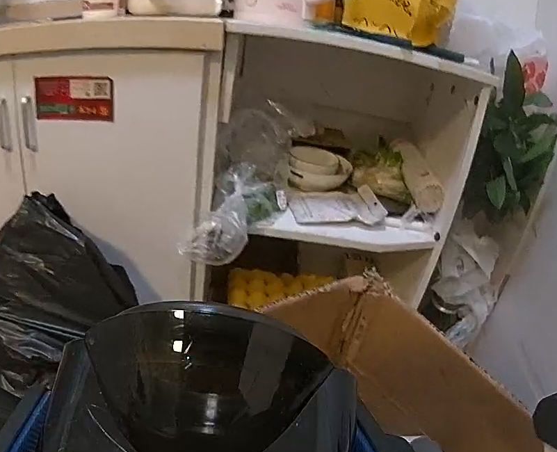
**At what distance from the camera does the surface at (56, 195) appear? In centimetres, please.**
71.9 cm

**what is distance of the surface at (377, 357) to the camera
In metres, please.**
0.388 m

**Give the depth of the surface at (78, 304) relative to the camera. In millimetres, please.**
669 mm

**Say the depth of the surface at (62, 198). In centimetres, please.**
72.3 cm

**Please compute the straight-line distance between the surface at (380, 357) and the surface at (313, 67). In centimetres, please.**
81.0 cm

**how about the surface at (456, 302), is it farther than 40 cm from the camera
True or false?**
true

